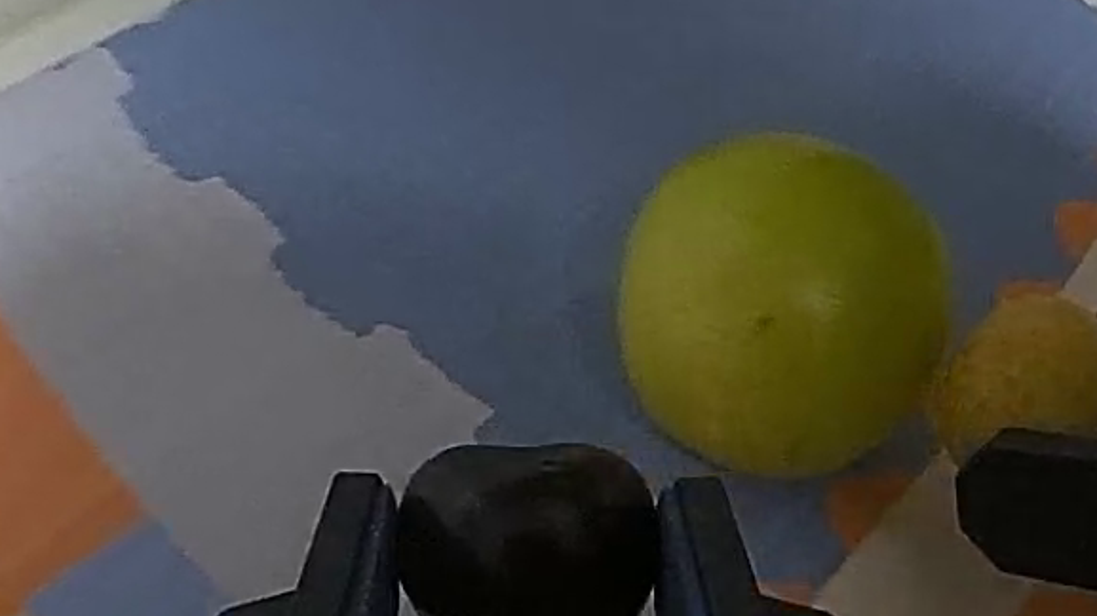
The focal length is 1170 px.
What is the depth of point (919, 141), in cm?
23.1
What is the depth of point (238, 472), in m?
0.172
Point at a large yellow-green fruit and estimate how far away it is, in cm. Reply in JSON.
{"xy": [786, 282], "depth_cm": 14.9}
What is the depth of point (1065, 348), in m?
0.137
